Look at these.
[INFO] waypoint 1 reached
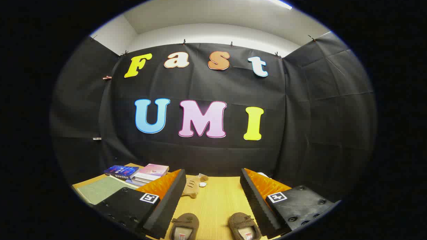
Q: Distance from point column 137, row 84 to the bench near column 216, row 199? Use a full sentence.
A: The vector from the bench near column 216, row 199 to point column 137, row 84 has a length of 46.4 in.
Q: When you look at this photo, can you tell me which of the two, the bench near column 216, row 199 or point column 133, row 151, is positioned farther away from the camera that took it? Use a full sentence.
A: Seen from the camera, of the bench near column 216, row 199 and point column 133, row 151 the further one is point column 133, row 151.
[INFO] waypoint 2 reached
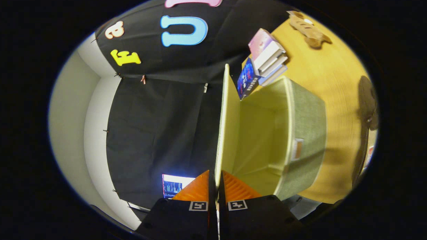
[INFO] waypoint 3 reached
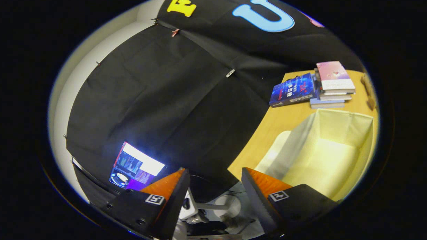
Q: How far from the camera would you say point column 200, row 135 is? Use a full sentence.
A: Point column 200, row 135 has a depth from the camera of 32.1 in.
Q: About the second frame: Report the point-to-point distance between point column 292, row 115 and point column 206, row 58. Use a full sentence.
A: distance from point column 292, row 115 to point column 206, row 58 is roughly 34.9 in
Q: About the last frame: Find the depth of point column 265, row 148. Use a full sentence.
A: The distance from the camera to point column 265, row 148 is 18.2 in.
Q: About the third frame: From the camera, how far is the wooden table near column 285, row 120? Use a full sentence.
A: By my estimate, the wooden table near column 285, row 120 is 18.3 in from the camera.
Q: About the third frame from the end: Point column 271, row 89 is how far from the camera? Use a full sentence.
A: The range from the camera to point column 271, row 89 is 37.5 in.
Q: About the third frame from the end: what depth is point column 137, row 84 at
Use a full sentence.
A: Seen from the camera, point column 137, row 84 lies at a depth of 33.2 in.
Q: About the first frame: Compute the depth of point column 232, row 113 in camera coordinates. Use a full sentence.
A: In camera coordinates, point column 232, row 113 has a depth of 35.0 in.
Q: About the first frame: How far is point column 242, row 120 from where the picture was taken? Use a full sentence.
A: The z-distance from the camera to point column 242, row 120 is 35.1 in.
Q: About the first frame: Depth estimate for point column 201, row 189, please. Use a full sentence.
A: The estimated depth of point column 201, row 189 from the camera is 21.2 in.
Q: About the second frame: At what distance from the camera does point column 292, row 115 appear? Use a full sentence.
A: The estimated depth of point column 292, row 115 from the camera is 4.9 in.
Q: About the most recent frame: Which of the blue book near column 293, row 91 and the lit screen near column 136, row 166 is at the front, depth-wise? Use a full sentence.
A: When the blue book near column 293, row 91 and the lit screen near column 136, row 166 are compared by distance to the camera, the closer is the blue book.
